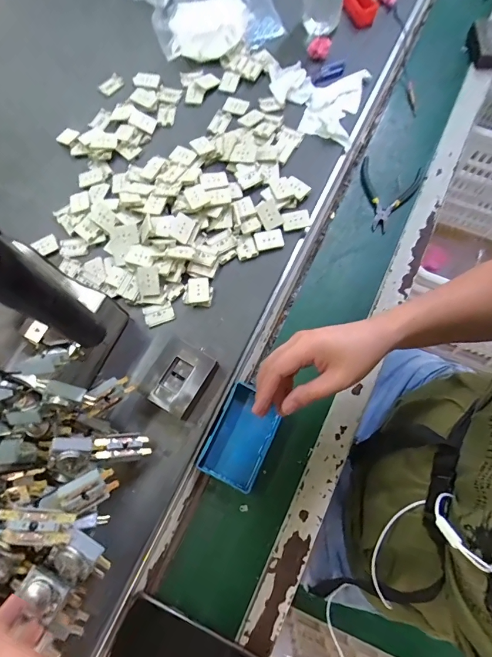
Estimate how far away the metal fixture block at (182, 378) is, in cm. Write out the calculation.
Edges: (196, 348), (159, 408)
Real size across the line of sight ≈ 8.5 cm
Size in pixels = √((196 - 159)² + (408 - 348)²) = 70 px
Focal length ≈ 380 px
Depth = focal length · real size / size in pixels = 380 · 8.5 / 70 = 46.1 cm
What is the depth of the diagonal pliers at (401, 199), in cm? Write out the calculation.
Edges: (423, 168), (373, 231)
Real size across the line of sight ≈ 12.2 cm
Size in pixels = √((423 - 373)² + (231 - 168)²) = 80 px
Depth = focal length · real size / size in pixels = 380 · 12.2 / 80 = 58.0 cm
